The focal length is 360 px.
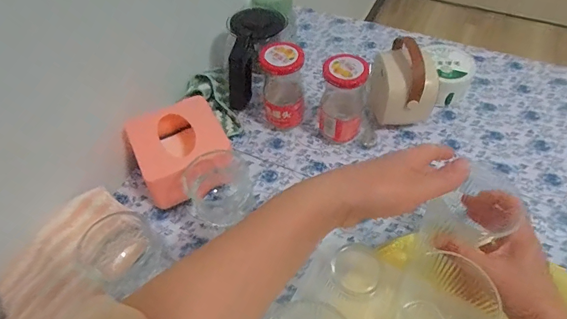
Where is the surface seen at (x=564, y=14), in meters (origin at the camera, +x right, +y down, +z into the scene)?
(1.322, -0.681, 1.661)

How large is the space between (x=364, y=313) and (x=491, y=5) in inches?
75.40

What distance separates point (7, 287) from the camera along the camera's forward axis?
15.39 inches

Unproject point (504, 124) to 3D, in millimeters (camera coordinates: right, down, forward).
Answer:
(343, -55, 553)

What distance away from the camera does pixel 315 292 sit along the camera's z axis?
14.40 inches

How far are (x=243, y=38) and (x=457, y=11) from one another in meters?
1.669

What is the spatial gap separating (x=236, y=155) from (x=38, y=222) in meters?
0.249

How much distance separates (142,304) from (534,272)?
0.957ft

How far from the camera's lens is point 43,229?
0.419 m

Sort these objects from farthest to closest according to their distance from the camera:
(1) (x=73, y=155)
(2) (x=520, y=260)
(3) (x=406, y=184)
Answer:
1. (1) (x=73, y=155)
2. (2) (x=520, y=260)
3. (3) (x=406, y=184)

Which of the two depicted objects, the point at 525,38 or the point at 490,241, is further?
the point at 525,38

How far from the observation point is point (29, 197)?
16.22 inches

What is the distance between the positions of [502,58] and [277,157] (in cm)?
46.2

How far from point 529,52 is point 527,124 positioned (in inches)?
61.52

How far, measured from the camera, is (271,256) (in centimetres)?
24.6

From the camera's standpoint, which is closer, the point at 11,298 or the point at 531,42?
the point at 11,298

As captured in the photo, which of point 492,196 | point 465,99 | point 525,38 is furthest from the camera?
point 525,38

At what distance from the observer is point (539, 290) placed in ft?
0.915

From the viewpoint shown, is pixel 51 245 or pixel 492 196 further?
pixel 51 245

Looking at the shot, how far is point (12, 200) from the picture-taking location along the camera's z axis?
0.395m

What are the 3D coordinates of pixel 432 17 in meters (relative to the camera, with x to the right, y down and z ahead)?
(0.725, -0.694, 1.743)

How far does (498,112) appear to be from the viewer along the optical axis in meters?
0.569

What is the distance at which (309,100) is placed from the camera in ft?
1.966
